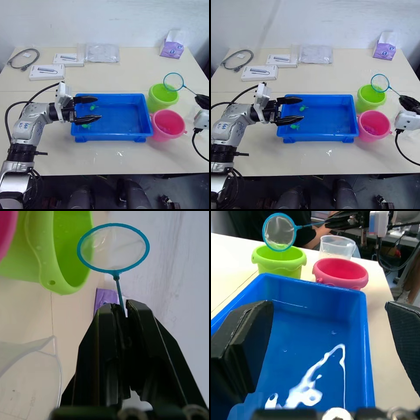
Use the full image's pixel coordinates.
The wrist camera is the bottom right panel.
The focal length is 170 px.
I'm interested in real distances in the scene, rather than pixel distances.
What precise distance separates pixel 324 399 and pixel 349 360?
64 millimetres

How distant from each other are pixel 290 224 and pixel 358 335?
26.8cm

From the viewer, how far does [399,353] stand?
0.275 ft

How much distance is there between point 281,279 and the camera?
1.010 ft

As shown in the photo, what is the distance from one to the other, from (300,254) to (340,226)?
0.109 m

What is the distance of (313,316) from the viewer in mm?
332

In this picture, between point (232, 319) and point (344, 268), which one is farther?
point (344, 268)

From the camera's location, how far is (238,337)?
0.060 meters

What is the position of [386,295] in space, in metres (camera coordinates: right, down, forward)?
(0.192, -0.053, 0.455)

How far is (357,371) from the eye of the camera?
19.1 centimetres

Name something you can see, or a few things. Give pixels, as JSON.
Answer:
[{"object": "clear cup", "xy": [337, 245]}]

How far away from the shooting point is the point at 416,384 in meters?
0.070

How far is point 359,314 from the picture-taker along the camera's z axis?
0.255m

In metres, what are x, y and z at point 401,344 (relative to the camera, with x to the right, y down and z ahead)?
(0.042, 0.014, 0.081)

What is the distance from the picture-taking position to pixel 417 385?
0.227 ft

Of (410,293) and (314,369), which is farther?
(410,293)

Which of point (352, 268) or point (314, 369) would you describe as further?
point (352, 268)

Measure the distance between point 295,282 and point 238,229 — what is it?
819mm
